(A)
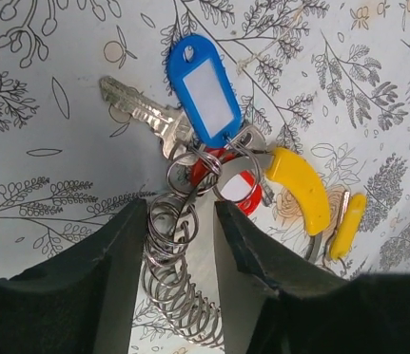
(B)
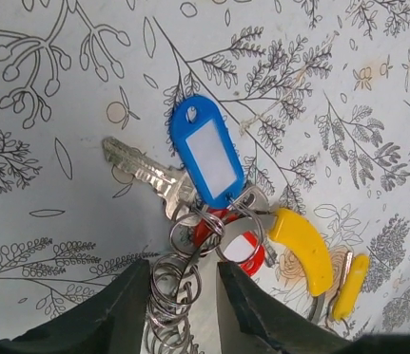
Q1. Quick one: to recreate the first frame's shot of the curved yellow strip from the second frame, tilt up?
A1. no

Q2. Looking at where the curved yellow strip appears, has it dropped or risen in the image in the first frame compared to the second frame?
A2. risen

